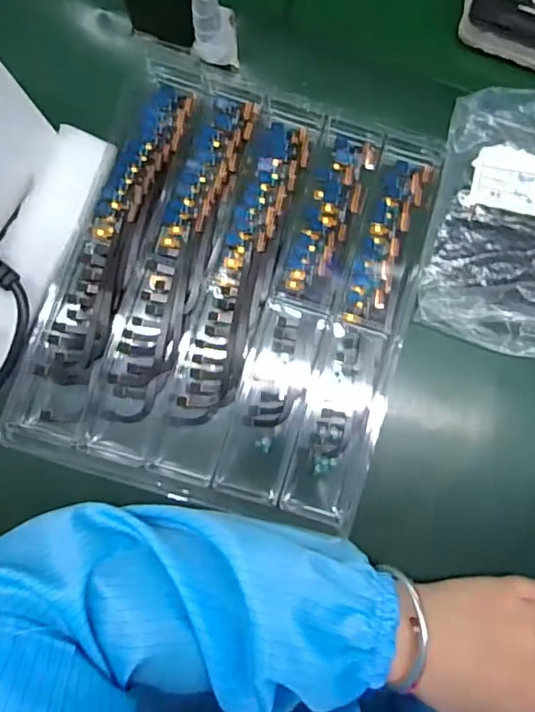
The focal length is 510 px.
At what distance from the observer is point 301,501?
316mm

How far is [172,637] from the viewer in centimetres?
25.5

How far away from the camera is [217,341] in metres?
0.326

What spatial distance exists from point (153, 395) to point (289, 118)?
0.677ft

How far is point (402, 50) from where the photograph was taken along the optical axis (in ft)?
1.194

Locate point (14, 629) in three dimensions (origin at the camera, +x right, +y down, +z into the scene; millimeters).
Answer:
(-109, 118, 233)

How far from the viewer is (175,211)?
33.3cm

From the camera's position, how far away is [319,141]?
1.129 ft

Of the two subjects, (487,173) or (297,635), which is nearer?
(297,635)

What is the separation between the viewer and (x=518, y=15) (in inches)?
13.30

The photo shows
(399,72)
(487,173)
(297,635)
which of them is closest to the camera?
(297,635)

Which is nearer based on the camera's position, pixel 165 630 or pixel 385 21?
pixel 165 630

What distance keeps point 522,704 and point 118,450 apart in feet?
0.875

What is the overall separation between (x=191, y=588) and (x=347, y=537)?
104 millimetres

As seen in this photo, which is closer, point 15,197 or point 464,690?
point 464,690

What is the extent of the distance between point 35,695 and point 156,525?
0.087m

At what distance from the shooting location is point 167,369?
0.325 meters

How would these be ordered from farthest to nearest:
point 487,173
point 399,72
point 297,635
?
point 399,72 > point 487,173 > point 297,635

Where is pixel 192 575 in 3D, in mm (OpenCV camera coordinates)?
(-37, 110, 262)

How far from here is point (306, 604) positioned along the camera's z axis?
10.07 inches

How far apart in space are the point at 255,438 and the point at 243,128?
205 millimetres

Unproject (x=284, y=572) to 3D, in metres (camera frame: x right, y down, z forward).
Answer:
(0.009, 0.111, 0.265)

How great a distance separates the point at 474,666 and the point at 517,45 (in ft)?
1.304
